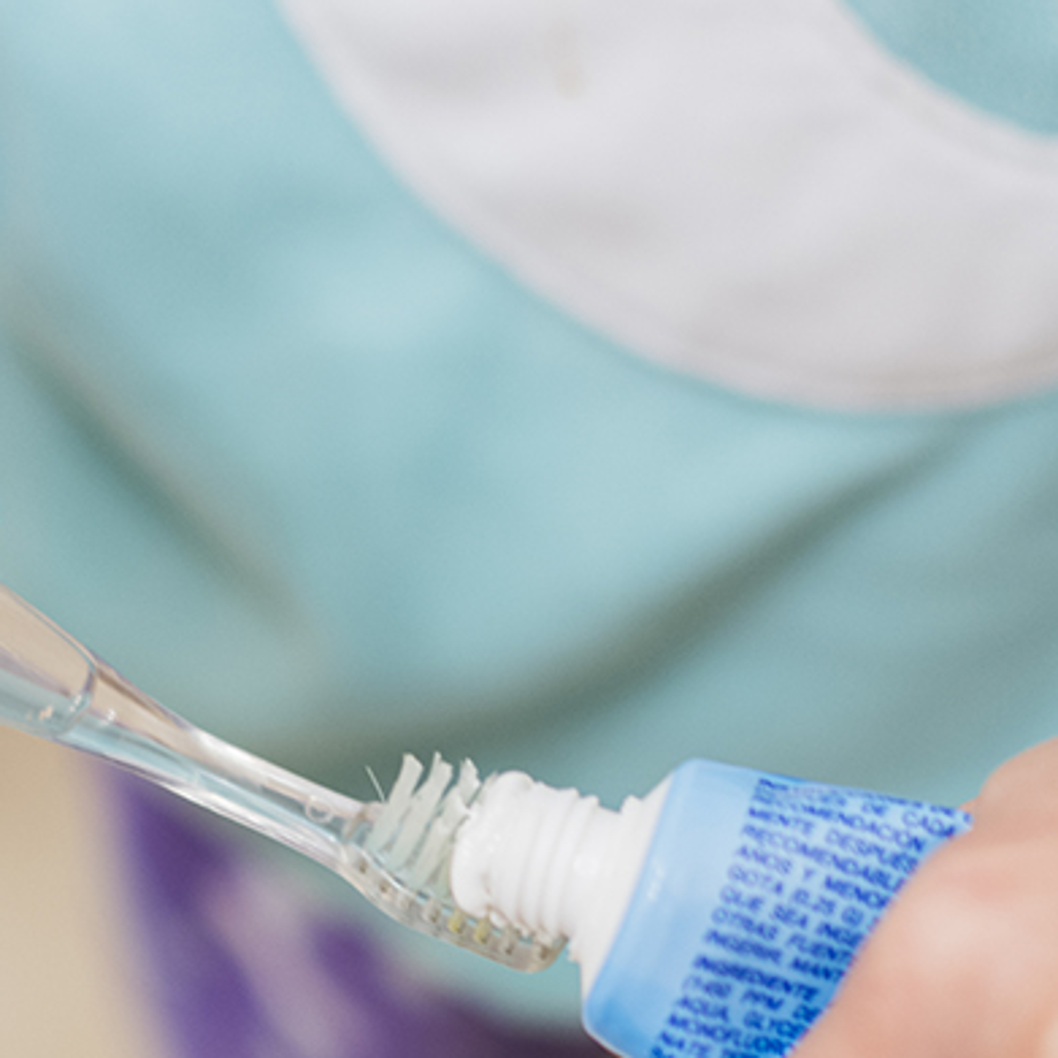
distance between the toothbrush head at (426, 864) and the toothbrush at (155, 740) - 3.3 cm
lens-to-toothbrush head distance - 24.0 cm
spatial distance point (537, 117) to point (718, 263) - 2.3 cm
